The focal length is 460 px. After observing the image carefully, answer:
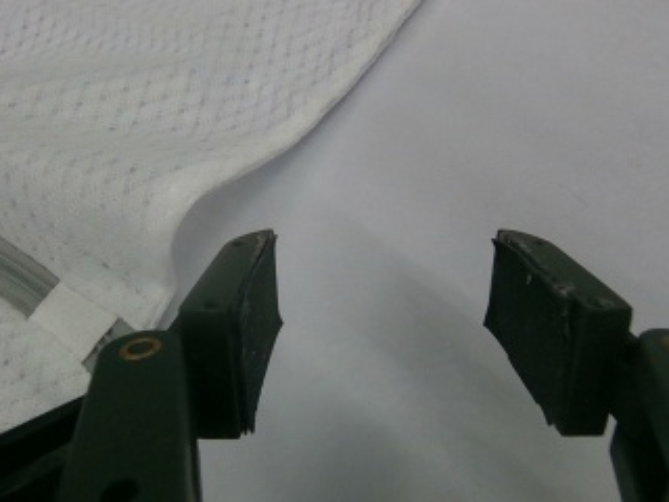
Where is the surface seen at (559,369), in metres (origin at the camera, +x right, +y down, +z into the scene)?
(0.036, 0.019, 0.071)

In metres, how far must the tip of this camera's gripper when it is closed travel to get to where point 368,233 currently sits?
0.04

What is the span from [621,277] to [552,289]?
0.258 feet

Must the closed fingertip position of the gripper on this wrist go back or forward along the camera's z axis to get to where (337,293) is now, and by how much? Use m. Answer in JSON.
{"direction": "forward", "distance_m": 0.028}

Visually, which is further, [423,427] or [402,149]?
[402,149]

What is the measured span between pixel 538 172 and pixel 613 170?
2.5 cm

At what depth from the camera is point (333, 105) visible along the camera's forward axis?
6.42 inches

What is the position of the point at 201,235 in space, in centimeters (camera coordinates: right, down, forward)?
(-4.3, -0.5, 15.2)

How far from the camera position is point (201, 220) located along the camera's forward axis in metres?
0.15

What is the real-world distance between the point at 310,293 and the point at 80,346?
0.222 feet

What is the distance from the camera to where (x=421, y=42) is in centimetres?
17.5

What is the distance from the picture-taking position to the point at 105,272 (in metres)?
0.14

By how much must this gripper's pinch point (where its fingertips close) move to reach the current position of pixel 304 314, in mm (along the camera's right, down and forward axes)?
(-24, 13, 27)

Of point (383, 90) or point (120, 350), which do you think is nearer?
point (120, 350)

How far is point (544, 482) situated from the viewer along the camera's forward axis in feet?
0.37

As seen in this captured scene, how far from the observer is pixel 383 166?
15.6 centimetres

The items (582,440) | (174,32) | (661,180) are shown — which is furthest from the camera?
(174,32)

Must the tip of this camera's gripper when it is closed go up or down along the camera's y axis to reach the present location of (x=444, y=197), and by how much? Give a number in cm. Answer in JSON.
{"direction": "up", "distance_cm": 2.4}

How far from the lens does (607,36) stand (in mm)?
166

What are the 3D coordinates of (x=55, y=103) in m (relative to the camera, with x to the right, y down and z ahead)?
(-0.091, -0.048, 0.153)

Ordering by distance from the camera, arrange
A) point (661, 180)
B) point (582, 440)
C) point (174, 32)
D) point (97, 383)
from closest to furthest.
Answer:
1. point (97, 383)
2. point (582, 440)
3. point (661, 180)
4. point (174, 32)

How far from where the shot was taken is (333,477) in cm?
12.0

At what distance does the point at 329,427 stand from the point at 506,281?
67 mm

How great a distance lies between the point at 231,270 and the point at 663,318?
12.3cm

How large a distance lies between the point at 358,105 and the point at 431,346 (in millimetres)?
91

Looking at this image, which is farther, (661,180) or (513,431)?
(661,180)

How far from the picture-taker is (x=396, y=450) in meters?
0.12
